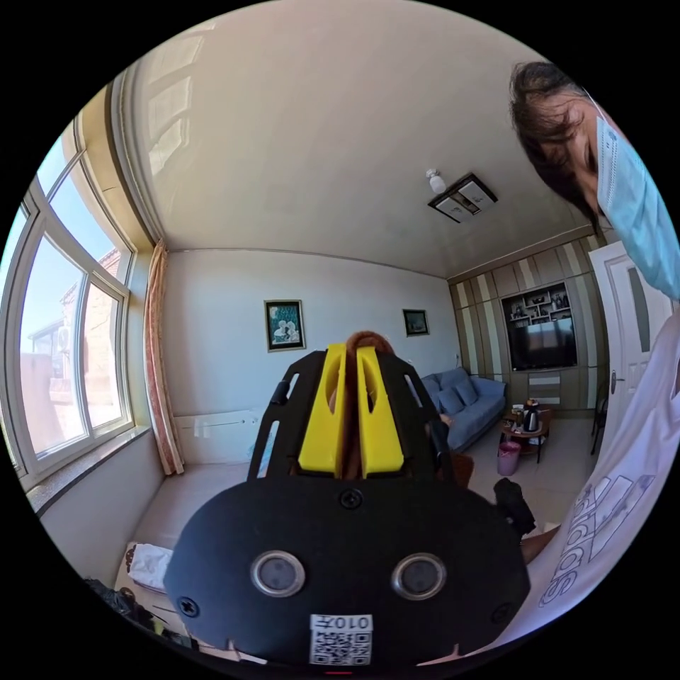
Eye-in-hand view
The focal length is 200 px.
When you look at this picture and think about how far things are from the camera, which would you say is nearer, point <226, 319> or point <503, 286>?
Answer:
Point <226, 319>.
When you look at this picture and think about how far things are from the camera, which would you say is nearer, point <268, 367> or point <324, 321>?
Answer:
Point <268, 367>.
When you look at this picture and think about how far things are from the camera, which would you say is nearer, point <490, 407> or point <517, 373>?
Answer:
Point <490, 407>.
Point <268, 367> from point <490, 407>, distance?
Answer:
11.4 feet.
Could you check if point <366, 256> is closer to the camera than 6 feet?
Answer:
No.
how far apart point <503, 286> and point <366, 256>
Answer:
9.7 feet.
